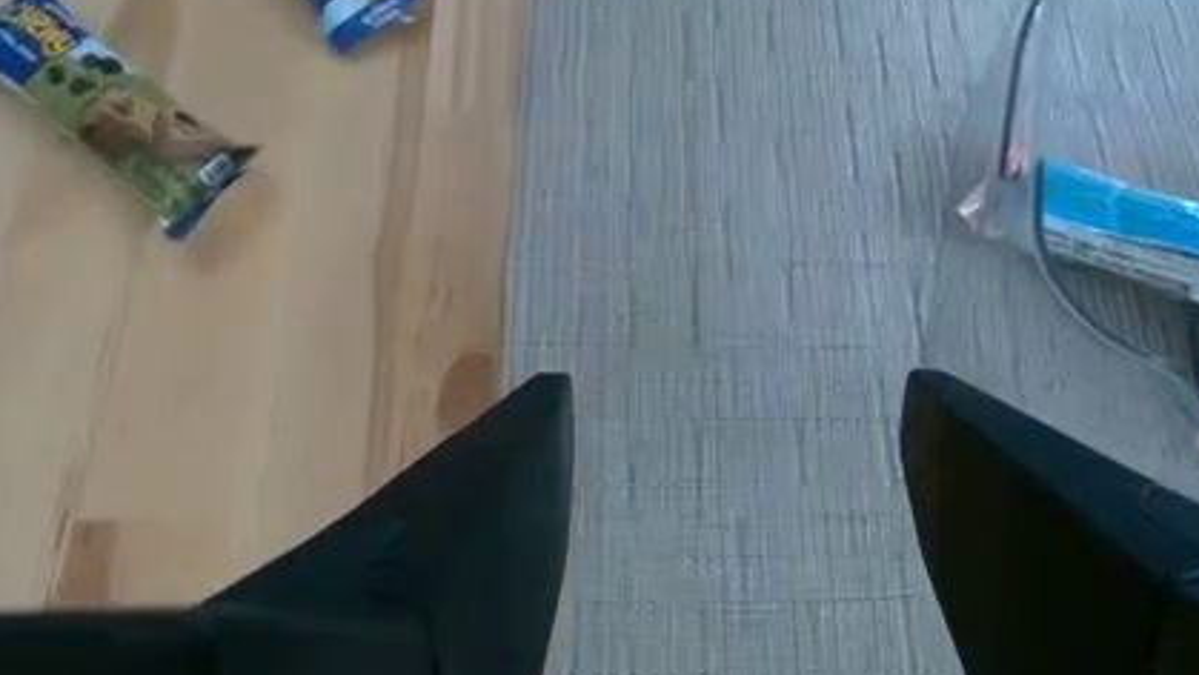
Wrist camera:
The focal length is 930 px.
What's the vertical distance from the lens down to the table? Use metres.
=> around 0.291 meters
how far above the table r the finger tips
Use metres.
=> around 0.186 meters
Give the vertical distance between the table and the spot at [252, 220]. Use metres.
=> around 0.000 meters
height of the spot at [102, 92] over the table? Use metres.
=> around 0.017 meters
